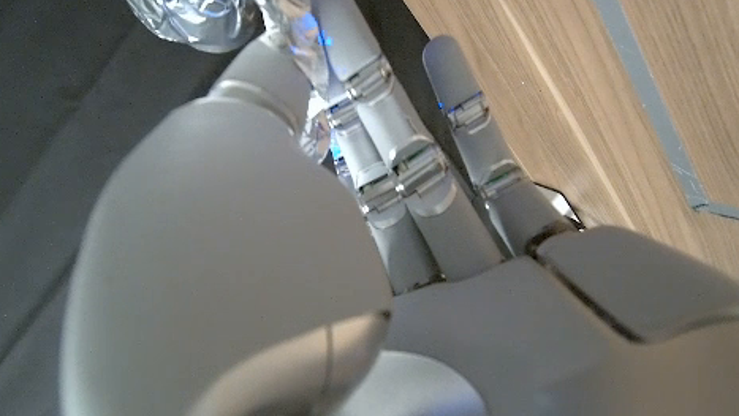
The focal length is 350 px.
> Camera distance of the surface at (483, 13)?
~0.359 m.
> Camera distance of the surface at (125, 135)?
~0.407 m.
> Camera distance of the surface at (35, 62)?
~0.368 m.
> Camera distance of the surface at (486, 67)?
~0.431 m.
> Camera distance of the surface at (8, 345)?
~0.426 m.
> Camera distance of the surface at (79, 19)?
~0.370 m.
